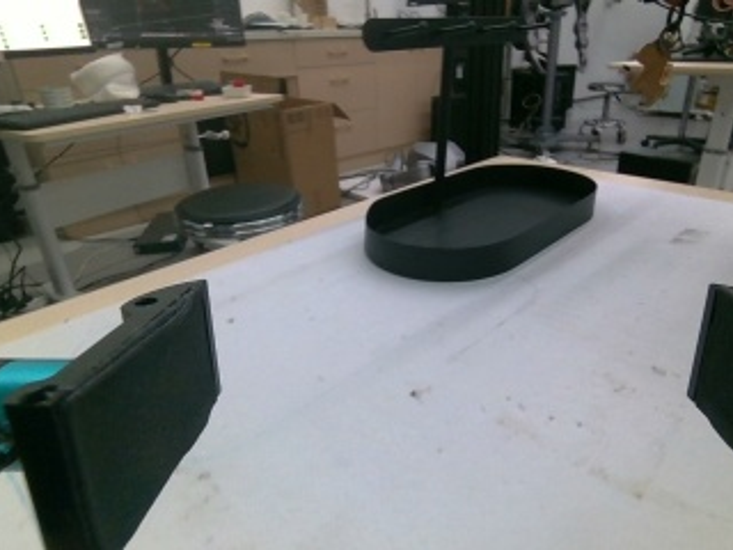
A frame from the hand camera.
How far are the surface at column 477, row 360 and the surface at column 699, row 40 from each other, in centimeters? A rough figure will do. Around 250 centimeters.
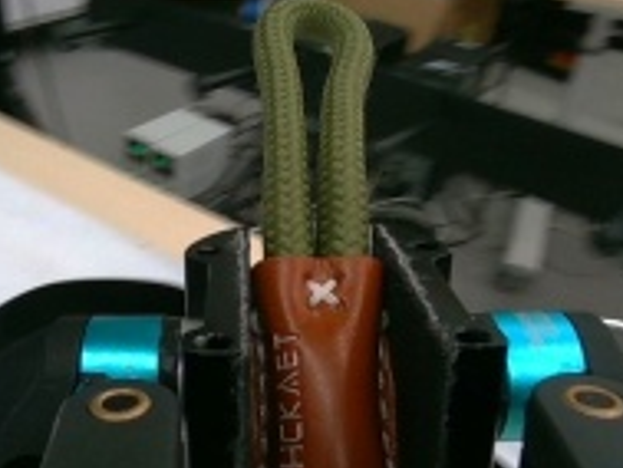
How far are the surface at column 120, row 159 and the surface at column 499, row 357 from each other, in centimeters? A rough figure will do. Around 191 centimeters.
